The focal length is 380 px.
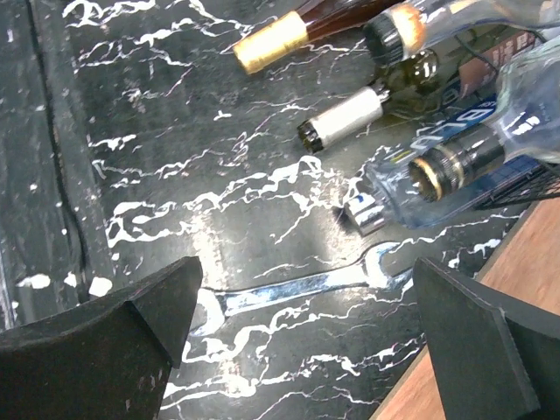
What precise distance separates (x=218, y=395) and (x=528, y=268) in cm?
32.2

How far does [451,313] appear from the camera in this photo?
0.104 m

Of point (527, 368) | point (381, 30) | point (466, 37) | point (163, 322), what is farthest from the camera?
point (466, 37)

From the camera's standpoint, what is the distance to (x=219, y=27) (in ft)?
1.257

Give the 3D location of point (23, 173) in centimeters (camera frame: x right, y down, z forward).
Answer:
(-24.9, -3.5, 38.8)

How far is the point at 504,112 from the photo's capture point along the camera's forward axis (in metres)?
0.211

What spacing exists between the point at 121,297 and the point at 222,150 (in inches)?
11.34

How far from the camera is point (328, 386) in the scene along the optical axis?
1.183 ft

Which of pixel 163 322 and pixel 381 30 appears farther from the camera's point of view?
pixel 381 30

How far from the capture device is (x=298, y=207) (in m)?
0.371

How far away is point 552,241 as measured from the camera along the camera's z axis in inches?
13.54

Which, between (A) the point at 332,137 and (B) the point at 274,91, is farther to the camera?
(B) the point at 274,91

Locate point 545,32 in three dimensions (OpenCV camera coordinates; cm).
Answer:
(19.1, -12.8, 25.6)

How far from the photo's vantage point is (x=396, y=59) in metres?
0.214

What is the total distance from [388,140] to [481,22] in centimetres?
15.8

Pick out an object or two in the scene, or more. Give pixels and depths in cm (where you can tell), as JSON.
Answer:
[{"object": "clear spirit bottle", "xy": [465, 161]}, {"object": "combination wrench", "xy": [290, 293], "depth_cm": 36.4}]

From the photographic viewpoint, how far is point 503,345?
76mm

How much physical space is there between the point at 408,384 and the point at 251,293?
0.171 metres
